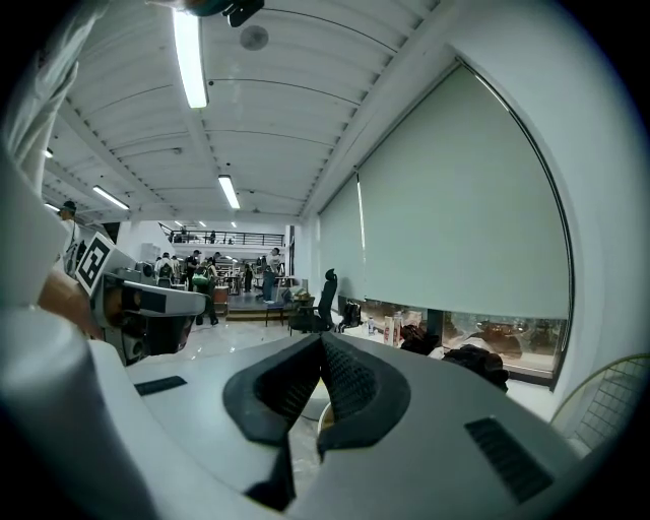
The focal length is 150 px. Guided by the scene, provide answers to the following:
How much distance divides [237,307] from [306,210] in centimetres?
306.6

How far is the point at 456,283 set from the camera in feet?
2.622

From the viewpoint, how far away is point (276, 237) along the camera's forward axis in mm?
5043

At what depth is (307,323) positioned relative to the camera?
188.9cm

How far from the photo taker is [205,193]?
2.789 meters

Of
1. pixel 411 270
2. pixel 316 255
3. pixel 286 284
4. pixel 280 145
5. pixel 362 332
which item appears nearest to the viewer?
pixel 411 270

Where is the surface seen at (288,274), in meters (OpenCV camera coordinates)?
(-1.056, 0.525, 4.691)

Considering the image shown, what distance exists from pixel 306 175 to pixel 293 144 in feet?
2.470

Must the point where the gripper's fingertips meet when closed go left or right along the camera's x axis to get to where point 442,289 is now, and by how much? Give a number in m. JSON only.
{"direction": "right", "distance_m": 0.831}

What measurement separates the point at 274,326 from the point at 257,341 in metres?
0.749

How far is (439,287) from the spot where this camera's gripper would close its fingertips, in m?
1.168

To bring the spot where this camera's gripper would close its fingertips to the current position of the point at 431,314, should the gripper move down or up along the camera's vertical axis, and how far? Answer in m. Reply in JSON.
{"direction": "down", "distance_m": 0.382}

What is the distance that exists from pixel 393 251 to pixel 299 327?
1457 millimetres

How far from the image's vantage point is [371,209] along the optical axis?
5.601ft

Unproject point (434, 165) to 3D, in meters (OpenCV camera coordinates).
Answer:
(0.843, -0.704, 0.909)

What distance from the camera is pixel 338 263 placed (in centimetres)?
252.1

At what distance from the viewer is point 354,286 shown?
201.3 cm

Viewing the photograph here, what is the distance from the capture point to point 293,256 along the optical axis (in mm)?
4721

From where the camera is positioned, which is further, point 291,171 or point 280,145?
point 291,171

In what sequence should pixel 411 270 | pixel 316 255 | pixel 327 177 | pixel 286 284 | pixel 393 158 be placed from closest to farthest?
pixel 411 270 < pixel 393 158 < pixel 327 177 < pixel 316 255 < pixel 286 284

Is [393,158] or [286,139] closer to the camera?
[393,158]

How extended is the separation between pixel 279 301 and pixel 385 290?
3068 mm

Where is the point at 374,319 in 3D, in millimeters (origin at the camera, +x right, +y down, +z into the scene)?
(625, 751, 1746)

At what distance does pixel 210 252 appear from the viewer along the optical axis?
14.576 ft

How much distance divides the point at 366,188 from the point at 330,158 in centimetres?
85.0

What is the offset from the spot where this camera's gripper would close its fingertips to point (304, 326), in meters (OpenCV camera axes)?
(-0.233, 0.828, 1.758)
